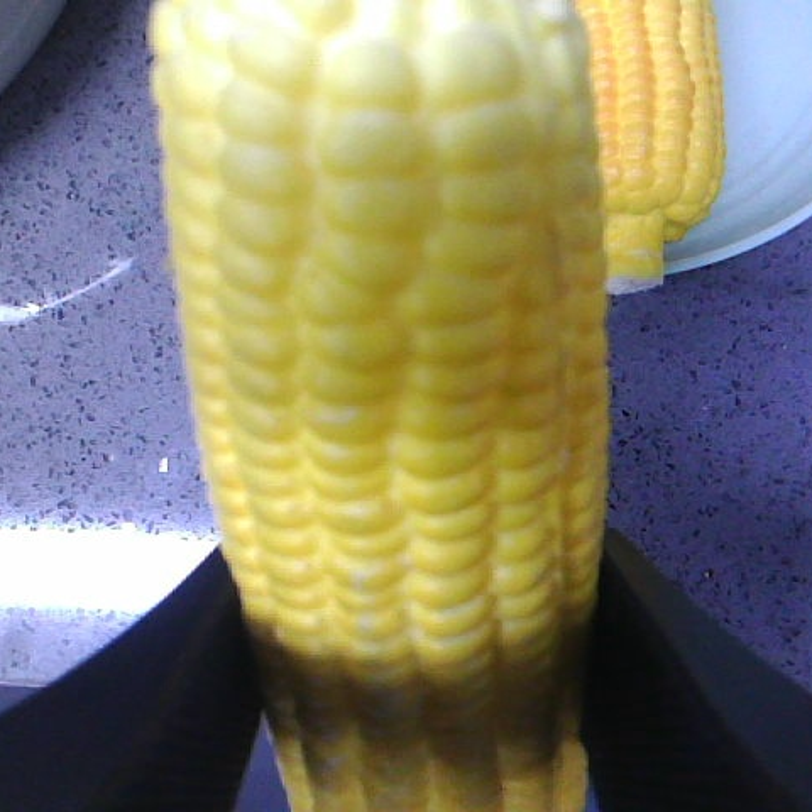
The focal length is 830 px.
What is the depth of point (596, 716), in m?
0.11
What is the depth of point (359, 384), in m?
0.07
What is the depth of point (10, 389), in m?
0.24
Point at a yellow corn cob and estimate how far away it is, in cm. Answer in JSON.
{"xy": [383, 161], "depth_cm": 6.6}
